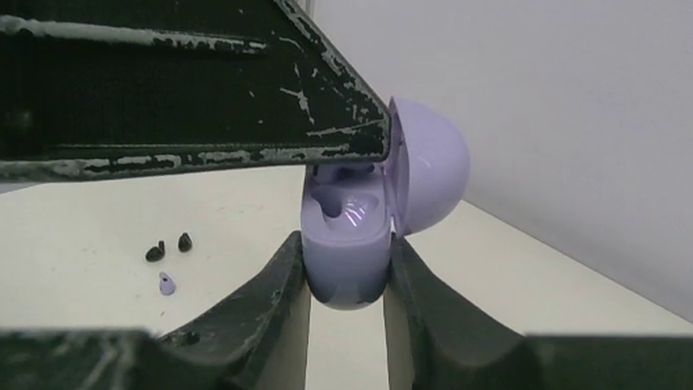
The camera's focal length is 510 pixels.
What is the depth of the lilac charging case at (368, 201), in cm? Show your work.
Real span ≈ 4.8 cm
Edges: (307, 275), (441, 115)
Apparent span = √((441 - 307)² + (275 - 115)²) = 209 px
Distance from the camera = focal length · real span / apparent span = 510 · 4.8 / 209 = 11.7 cm
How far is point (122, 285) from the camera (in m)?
0.492
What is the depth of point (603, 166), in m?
0.599
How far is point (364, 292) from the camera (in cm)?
11.6
